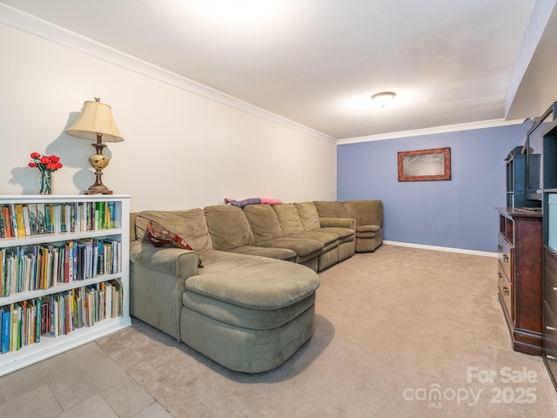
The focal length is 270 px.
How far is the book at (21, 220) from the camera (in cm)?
177.9
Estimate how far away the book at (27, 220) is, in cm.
182.4
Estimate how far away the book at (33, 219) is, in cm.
185.6
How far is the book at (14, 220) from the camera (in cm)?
175.2
